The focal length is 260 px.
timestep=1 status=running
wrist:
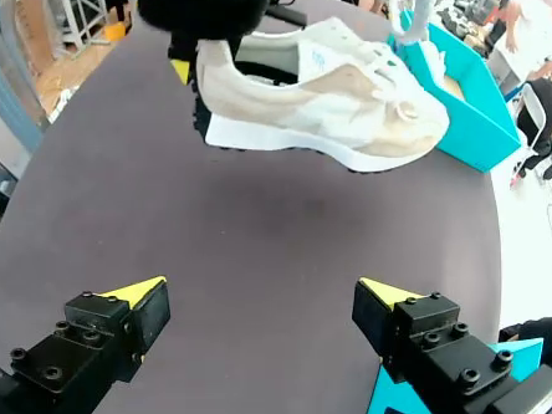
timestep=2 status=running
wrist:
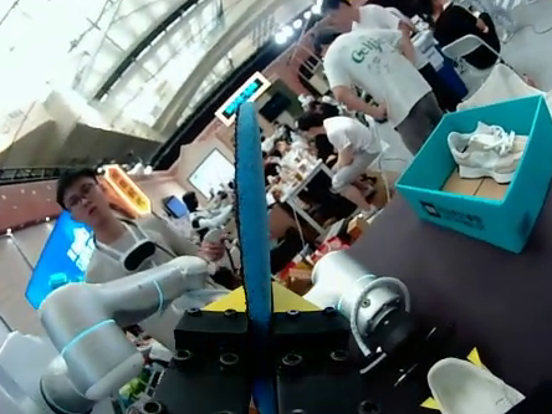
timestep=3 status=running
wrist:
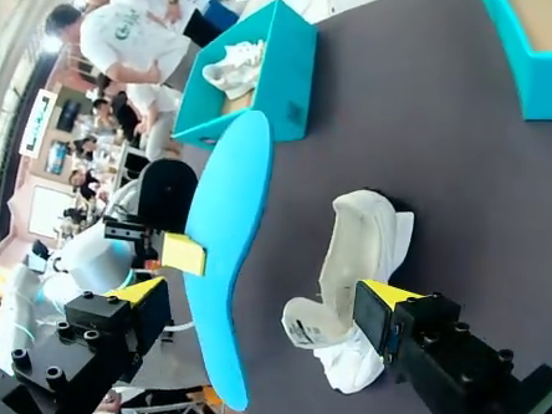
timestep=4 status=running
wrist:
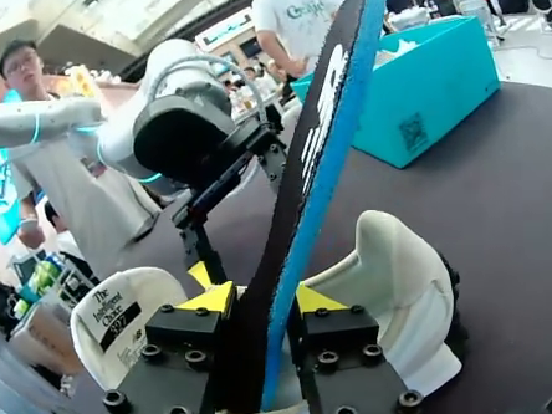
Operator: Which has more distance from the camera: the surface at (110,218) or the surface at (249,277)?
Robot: My answer is the surface at (110,218).
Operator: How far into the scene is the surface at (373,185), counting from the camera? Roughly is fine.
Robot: I'd estimate 34 centimetres.
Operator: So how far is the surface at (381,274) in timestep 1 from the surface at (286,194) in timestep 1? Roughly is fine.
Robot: Estimated: 19 centimetres.
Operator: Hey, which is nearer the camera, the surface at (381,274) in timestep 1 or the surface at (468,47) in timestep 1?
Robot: The surface at (381,274) in timestep 1 is closest.
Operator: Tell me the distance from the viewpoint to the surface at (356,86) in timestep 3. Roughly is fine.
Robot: The surface at (356,86) in timestep 3 sits about 44 centimetres away.
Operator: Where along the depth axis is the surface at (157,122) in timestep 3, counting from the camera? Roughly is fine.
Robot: Approximately 207 centimetres.
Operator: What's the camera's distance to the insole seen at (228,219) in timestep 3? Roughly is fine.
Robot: 17 centimetres.
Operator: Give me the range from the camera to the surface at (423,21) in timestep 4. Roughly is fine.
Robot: That's 191 centimetres.
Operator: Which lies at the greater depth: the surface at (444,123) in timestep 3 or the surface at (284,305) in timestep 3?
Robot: That would be the surface at (284,305) in timestep 3.
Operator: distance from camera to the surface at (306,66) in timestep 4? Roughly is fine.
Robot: Looks like 131 centimetres.
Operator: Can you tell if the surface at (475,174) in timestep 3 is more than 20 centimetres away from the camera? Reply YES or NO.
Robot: YES
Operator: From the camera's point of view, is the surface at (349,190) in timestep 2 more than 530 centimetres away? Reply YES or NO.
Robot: NO
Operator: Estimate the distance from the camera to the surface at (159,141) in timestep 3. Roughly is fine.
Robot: That's 212 centimetres.
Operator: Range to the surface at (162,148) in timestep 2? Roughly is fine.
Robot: Around 742 centimetres.
